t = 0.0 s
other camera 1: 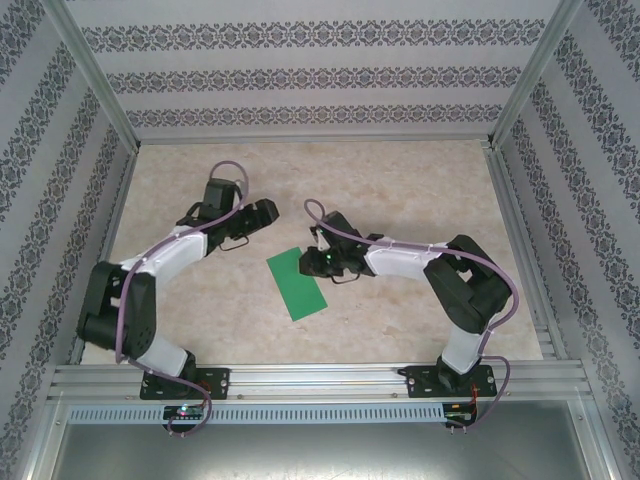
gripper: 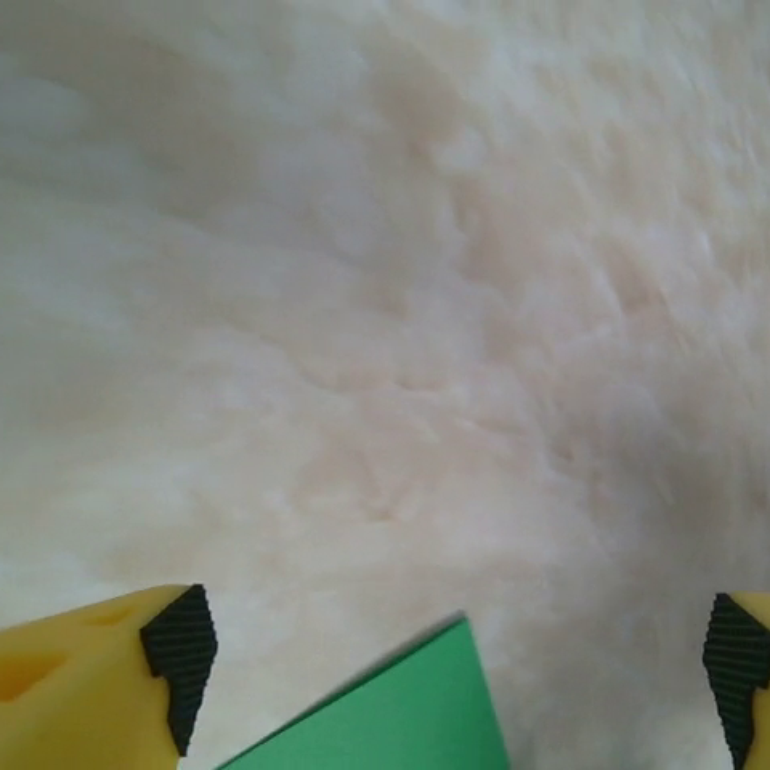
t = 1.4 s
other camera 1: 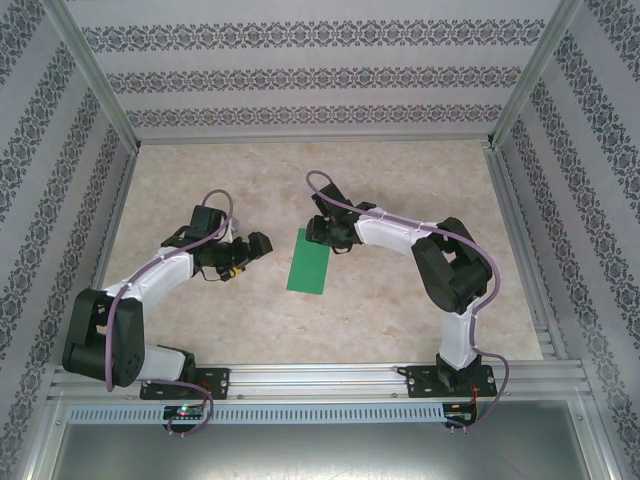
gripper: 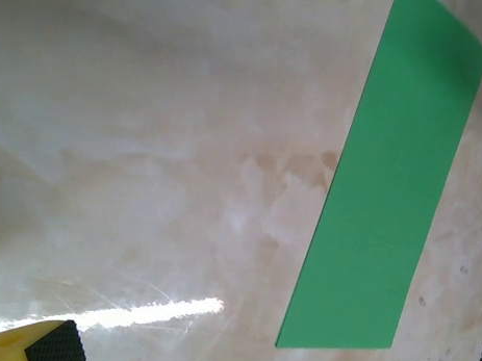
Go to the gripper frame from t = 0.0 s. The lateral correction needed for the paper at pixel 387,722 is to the left.
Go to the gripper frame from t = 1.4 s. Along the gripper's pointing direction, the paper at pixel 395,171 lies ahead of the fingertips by 13.6 centimetres.
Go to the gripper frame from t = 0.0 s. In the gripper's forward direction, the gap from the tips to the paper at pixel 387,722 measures 6.4 centimetres.
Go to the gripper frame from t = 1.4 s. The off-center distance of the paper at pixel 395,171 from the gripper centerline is 6.1 centimetres to the right.
